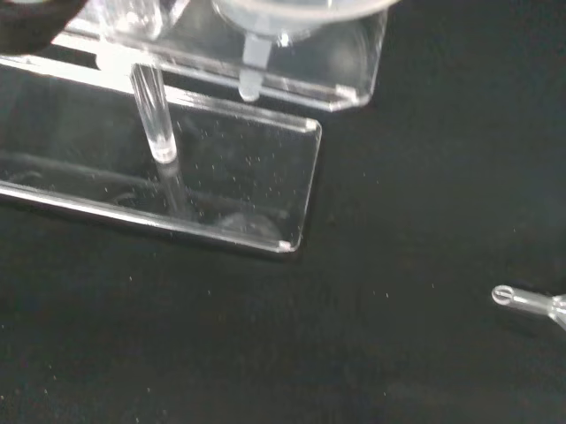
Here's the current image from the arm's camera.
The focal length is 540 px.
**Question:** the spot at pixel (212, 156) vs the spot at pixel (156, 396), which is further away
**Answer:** spot at pixel (212, 156)

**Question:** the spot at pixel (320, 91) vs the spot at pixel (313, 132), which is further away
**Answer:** spot at pixel (313, 132)

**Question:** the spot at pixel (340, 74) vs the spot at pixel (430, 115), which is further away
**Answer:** spot at pixel (430, 115)

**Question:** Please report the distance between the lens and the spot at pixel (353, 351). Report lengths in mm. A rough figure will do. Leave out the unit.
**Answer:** 329

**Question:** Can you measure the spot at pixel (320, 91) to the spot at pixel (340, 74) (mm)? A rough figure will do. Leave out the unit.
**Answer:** 9

